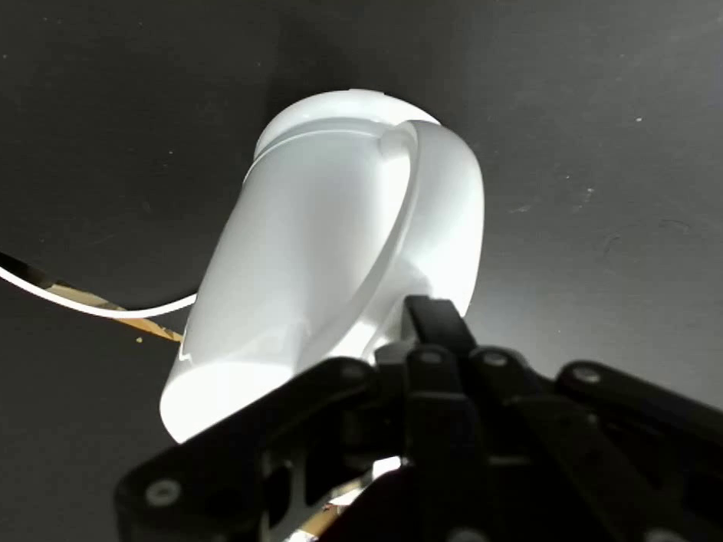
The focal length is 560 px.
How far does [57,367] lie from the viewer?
74.2 centimetres

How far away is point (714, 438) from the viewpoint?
0.10 m

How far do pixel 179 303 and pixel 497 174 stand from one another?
1.000 feet

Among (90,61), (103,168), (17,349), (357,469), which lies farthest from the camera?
(17,349)

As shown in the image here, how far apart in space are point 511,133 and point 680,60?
8.1 cm

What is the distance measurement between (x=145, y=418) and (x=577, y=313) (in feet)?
1.94

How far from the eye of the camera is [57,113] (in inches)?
13.75

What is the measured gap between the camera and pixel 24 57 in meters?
0.32

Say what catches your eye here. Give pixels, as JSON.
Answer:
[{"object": "plugged-in white cord", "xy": [21, 284]}]

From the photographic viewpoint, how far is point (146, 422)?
0.75 meters

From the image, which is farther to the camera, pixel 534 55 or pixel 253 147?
pixel 253 147

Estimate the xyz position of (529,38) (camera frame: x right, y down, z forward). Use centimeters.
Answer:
(7.9, -10.9, 27.0)

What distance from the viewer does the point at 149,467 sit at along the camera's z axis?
89mm

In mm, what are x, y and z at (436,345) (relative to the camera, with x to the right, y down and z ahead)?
(18, 18, 139)

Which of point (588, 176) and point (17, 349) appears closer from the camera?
point (588, 176)

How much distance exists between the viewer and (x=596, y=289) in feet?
1.29

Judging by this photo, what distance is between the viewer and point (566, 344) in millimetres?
447

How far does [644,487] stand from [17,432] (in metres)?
0.78
